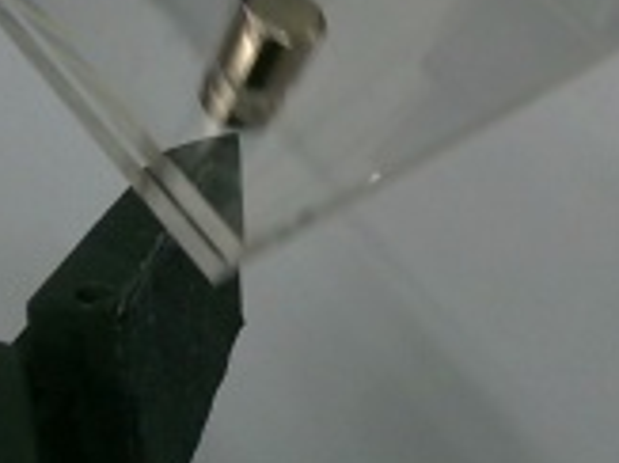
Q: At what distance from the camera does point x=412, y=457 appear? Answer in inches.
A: Roughly 5 inches from the viewpoint.
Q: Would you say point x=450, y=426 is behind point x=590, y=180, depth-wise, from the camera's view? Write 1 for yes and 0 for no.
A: 0
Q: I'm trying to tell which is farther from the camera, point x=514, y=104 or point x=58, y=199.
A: Point x=514, y=104 is the farther one.
